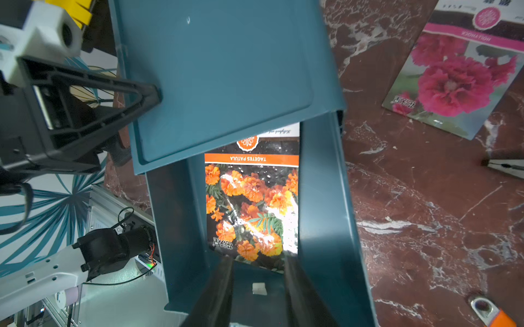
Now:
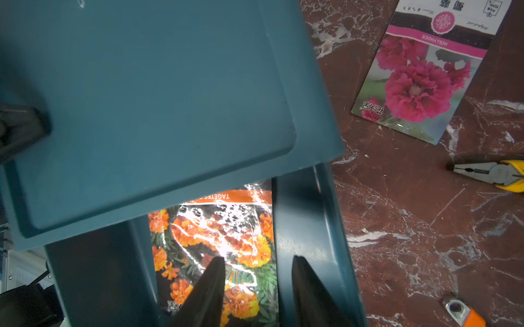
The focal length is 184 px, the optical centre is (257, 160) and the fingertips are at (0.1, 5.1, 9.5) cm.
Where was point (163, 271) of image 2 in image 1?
[212, 214]
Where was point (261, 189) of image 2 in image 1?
[290, 154]
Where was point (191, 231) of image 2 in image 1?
[235, 184]
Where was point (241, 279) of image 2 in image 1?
[270, 224]
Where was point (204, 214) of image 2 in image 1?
[246, 172]
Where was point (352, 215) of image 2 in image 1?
[376, 203]
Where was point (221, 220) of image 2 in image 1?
[258, 177]
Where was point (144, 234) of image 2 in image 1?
[200, 186]
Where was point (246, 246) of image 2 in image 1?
[276, 199]
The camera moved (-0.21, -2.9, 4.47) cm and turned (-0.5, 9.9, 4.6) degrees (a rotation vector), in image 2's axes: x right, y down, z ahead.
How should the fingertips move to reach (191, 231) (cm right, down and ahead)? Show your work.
Same point in image 1: (235, 184)
Lens distortion: small, but non-square pixels can throw off triangulation
Depth by eye ≈ 15.7 cm
Right of the camera ≈ -5.7 cm
Down from the camera ≈ 5.6 cm
Offset = (right, down, depth) − fingertips = (-5.7, 5.6, 15.7) − (0.1, 5.1, 9.5) = (-5.8, 0.5, 6.2) cm
Between the fingers? no
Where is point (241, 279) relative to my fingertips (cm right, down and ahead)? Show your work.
Same point in image 1: (270, 224)
Lens distortion: small
With the camera's turn undone = (270, 224) rotated by (0.5, -9.9, -4.6) degrees = (243, 222)
Parallax in y = 222 − 279 = -57 px
Pixels from centre = 222 − 160 = 62 px
Depth = (focal length × move down − pixels from centre × move ahead) ÷ parallax = (184 × (-2.9) − 62 × 4.47) ÷ (-57) = (-533.6 − 277.14) ÷ (-57) = -810.74 ÷ (-57) = 14.2 cm
Right of the camera ≈ -1.2 cm
Down from the camera ≈ 8.5 cm
Offset = (right, down, depth) − fingertips = (-1.2, 8.5, 14.2) − (0.1, 5.1, 9.5) = (-1.3, 3.4, 4.7) cm
Between the fingers? no
